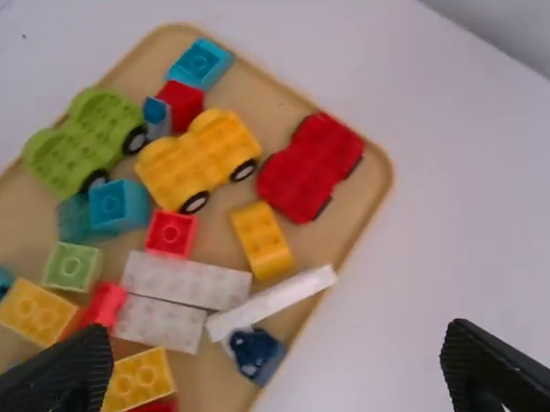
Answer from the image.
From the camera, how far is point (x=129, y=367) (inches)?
10.0 in
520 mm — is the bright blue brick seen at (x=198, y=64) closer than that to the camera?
yep
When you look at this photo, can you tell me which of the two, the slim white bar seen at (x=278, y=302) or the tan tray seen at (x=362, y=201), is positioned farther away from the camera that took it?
the tan tray
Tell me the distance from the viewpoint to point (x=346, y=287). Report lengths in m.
0.312 m
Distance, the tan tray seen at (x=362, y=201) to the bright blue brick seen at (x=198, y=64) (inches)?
7.5 in
